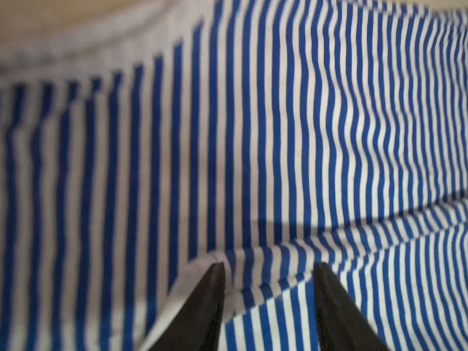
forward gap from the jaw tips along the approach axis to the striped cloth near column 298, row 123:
2.9 inches
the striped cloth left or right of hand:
right
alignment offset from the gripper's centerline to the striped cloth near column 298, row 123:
0.8 inches right, 1.4 inches up
